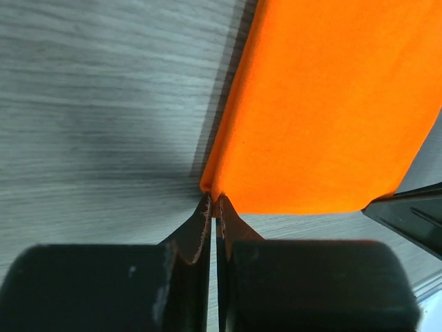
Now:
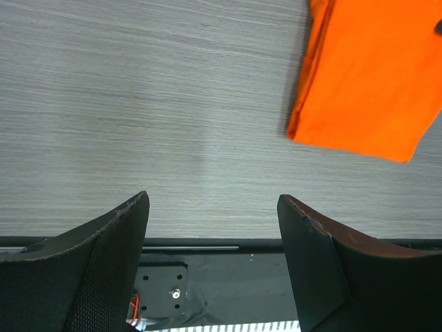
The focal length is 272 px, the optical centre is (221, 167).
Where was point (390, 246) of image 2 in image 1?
on the gripper
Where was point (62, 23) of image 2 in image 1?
out of view
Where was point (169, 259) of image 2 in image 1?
out of view
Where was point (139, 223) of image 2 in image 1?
on the gripper
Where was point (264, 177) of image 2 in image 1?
out of view
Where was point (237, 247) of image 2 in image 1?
out of view
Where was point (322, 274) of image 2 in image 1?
on the gripper
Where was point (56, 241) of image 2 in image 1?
on the gripper
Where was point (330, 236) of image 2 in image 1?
on the gripper
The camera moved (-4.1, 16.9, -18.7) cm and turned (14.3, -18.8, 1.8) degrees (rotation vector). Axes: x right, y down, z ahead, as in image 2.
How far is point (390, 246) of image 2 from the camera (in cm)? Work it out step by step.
Same point in image 1: it moves with the camera, so can't triangulate
Depth by eye: about 7.9 cm
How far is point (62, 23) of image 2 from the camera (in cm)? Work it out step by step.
Same point in image 1: out of view, so can't triangulate
Depth by eye: about 26.5 cm
